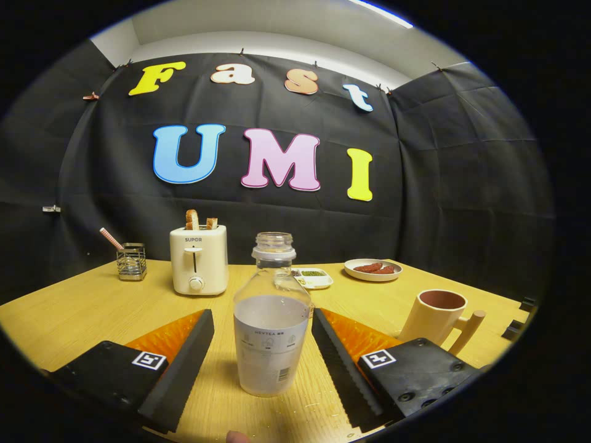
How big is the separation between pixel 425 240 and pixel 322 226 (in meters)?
0.67

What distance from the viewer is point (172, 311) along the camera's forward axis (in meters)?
0.29

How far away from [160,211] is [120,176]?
0.26 m

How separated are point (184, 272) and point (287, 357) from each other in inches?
12.49

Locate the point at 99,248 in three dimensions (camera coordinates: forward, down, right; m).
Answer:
(0.513, 0.115, -0.778)

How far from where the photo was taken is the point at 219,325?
10.76 inches

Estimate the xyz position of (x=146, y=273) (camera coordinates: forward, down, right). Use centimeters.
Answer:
(44.6, 17.1, -42.5)

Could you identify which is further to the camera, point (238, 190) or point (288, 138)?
point (288, 138)

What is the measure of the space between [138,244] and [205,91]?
81.5 cm

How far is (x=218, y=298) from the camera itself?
0.38 meters

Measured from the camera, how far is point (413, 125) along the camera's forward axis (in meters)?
1.05

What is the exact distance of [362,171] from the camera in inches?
38.89

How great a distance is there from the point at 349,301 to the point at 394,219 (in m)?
0.86

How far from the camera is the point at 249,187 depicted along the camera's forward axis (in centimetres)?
75.6

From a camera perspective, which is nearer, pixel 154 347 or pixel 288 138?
pixel 154 347

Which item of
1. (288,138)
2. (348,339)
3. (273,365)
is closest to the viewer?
(348,339)

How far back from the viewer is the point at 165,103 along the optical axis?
0.61 metres

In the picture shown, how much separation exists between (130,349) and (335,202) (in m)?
0.92

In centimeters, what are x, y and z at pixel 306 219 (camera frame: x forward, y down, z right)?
(85.2, -0.8, 4.6)

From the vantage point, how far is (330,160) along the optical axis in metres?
0.91

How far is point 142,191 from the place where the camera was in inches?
23.39

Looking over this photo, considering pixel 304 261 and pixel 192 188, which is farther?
pixel 304 261

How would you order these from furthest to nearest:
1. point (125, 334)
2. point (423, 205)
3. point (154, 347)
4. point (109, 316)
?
point (423, 205) > point (109, 316) > point (125, 334) > point (154, 347)
